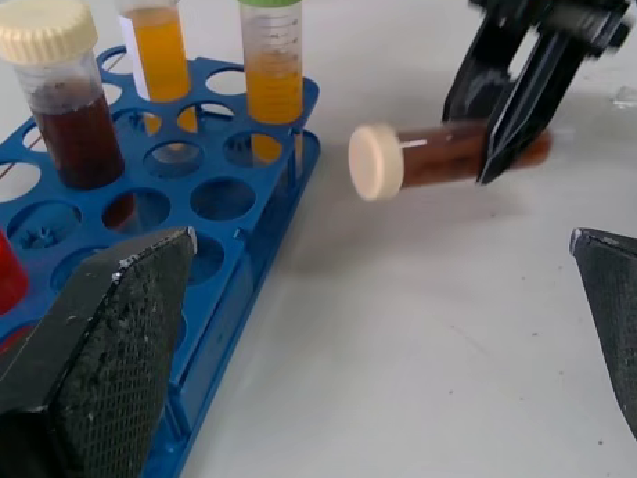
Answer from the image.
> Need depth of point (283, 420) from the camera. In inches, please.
Around 9 in.
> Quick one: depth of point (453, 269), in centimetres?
Around 27 cm.
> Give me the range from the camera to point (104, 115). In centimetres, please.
Around 23 cm.
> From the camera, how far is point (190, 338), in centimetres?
Around 19 cm.
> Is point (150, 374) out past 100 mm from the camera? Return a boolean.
False
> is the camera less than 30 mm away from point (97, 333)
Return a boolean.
False
